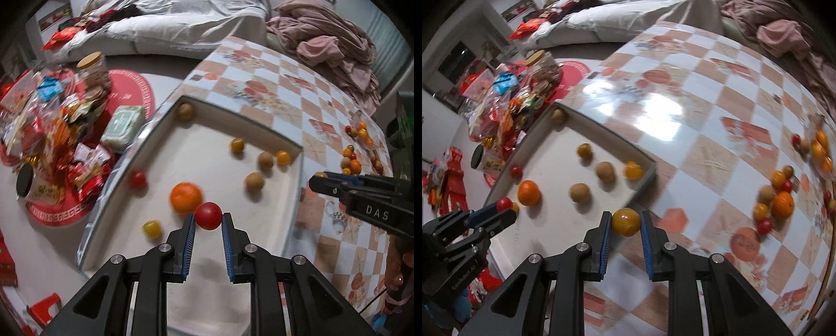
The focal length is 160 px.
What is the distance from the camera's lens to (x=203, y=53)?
33.61 inches

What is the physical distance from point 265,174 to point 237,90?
0.189m

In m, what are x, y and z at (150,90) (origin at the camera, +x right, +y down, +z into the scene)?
(-0.229, -0.337, 0.527)

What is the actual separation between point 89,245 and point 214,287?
0.156 metres

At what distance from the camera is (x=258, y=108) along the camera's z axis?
0.908ft

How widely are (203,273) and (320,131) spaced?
35.4 cm

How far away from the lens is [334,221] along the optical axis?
0.211 meters

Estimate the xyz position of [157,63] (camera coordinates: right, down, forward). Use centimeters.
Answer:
(-45.5, -101.1, 111.0)

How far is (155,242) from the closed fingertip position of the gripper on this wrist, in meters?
0.087

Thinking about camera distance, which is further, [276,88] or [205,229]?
[276,88]

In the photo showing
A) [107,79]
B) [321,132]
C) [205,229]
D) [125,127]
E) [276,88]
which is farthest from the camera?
[107,79]

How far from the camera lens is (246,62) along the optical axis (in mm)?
343

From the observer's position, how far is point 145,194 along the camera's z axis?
0.193m

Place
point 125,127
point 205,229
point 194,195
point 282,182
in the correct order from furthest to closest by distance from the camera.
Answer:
point 125,127
point 282,182
point 194,195
point 205,229

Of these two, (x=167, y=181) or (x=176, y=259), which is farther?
(x=167, y=181)

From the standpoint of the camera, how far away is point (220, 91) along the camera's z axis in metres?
0.282

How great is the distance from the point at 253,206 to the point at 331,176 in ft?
0.357

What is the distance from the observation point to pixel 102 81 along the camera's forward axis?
44.4cm

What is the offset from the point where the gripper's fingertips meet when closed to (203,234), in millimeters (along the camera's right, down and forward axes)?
(-6, 35, 51)

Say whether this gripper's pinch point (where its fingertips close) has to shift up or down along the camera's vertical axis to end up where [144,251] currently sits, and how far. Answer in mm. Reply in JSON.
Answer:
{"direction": "down", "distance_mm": 56}

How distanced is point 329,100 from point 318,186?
16.04 inches

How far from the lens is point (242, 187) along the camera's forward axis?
0.211 meters

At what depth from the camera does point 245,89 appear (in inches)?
11.58

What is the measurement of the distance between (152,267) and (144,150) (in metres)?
0.162

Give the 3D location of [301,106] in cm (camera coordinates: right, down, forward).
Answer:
(21.7, -16.2, 30.0)

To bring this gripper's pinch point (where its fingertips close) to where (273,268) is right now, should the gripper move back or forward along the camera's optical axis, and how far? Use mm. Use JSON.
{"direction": "back", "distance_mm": 70}

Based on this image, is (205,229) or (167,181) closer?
(205,229)
